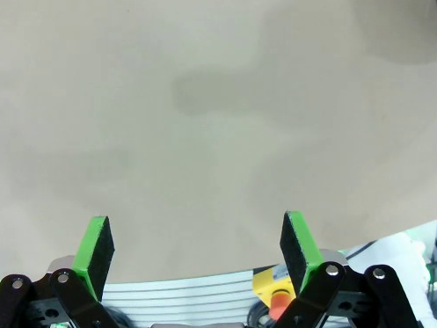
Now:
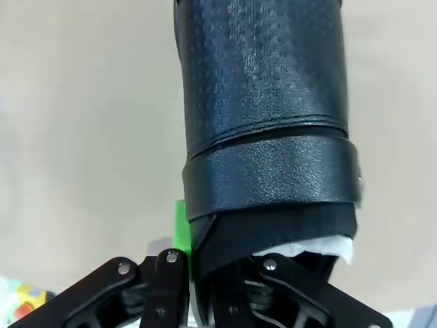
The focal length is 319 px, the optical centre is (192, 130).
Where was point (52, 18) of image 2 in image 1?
out of view
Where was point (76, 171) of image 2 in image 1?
[29, 159]
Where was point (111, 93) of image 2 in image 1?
[31, 69]
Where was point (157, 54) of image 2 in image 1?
[60, 12]
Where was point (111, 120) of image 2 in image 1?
[40, 97]
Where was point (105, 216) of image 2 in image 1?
[72, 196]
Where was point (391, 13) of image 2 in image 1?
out of view
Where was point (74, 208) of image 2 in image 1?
[41, 197]
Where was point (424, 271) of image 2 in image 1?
out of view
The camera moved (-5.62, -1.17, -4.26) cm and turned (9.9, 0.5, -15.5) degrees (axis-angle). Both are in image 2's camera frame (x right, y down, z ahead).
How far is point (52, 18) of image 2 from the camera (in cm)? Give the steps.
In image 1: out of view, so can't triangulate
Depth by eye: about 32.2 cm
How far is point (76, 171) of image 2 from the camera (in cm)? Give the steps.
In image 1: (29, 159)
Lens distortion: too large to triangulate
Depth by eye: about 35.6 cm
